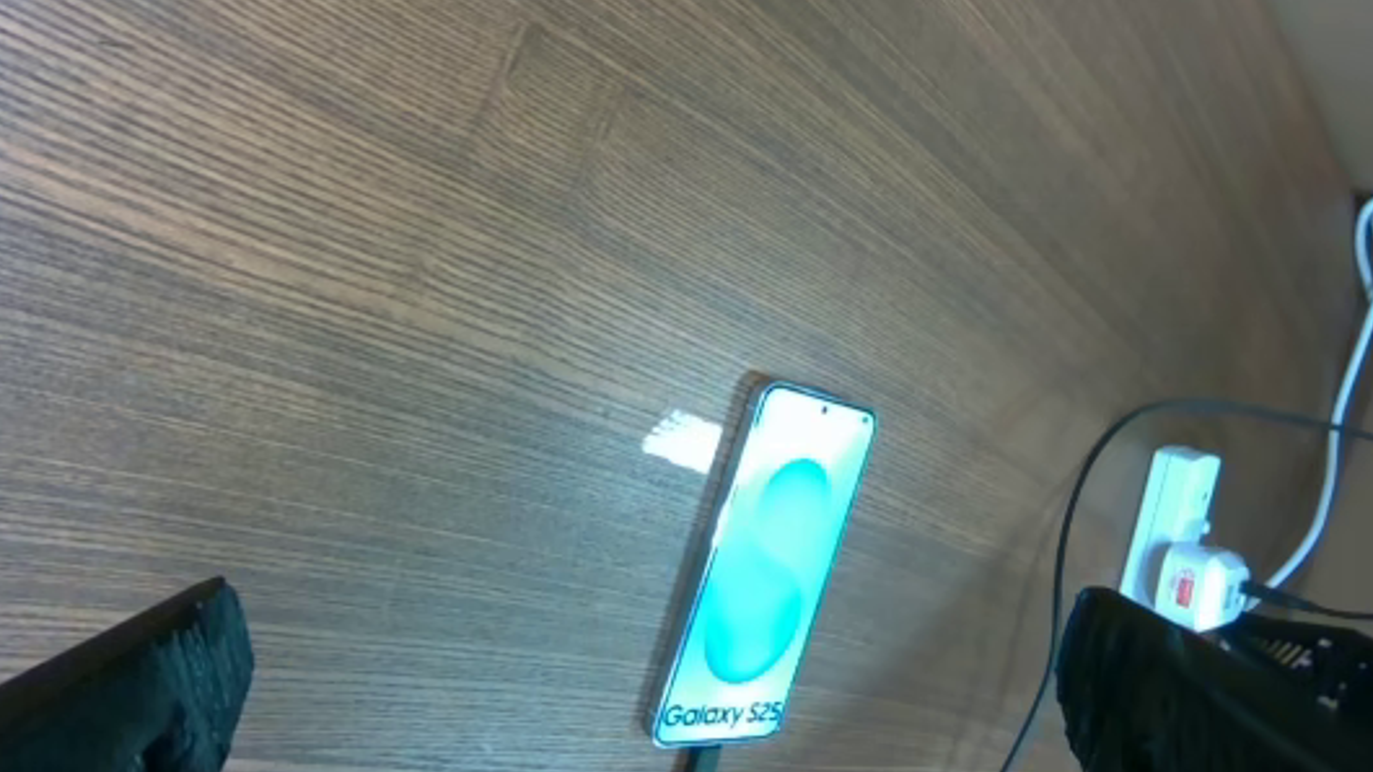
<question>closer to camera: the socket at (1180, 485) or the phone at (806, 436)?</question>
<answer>the phone</answer>
